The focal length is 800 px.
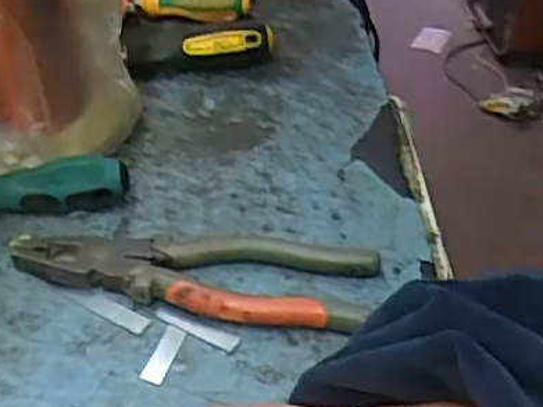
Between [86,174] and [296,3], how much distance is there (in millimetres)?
309

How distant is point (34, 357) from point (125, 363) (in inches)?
1.83

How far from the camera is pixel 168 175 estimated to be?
0.507 m

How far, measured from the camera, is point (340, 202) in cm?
49.1

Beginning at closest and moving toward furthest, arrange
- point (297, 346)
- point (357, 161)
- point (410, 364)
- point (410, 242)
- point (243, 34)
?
point (410, 364) < point (297, 346) < point (410, 242) < point (357, 161) < point (243, 34)

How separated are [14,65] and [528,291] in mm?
318

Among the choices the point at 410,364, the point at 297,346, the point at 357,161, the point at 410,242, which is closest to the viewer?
the point at 410,364

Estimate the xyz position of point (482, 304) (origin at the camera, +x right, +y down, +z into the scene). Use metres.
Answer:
(0.063, 0.030, 0.246)

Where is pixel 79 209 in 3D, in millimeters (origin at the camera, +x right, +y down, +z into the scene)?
(-113, 3, 470)

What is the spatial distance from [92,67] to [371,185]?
18.8cm

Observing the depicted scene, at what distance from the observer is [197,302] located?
412mm

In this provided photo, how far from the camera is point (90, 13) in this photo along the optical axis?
1.570 ft

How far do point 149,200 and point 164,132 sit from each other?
75 millimetres

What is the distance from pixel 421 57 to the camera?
2.205m

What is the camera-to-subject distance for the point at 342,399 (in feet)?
0.830

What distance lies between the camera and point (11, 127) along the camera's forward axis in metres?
0.464

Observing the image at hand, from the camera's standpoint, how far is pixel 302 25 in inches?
26.23

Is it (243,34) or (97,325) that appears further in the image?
(243,34)

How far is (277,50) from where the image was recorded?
0.623 m

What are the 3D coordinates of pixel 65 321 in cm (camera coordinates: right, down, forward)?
(-10.6, 6.1, 41.3)

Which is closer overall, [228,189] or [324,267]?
[324,267]

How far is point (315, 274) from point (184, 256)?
7.3 cm

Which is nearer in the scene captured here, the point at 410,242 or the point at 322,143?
the point at 410,242
